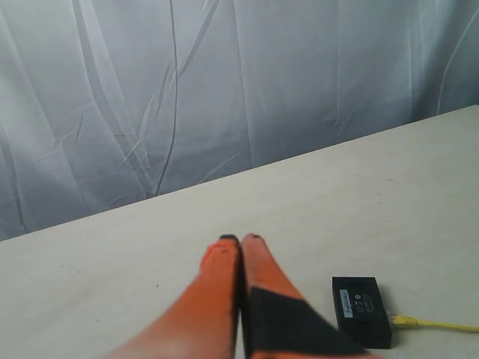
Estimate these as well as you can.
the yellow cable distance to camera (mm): 416
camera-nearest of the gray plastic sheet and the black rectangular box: black rectangular box
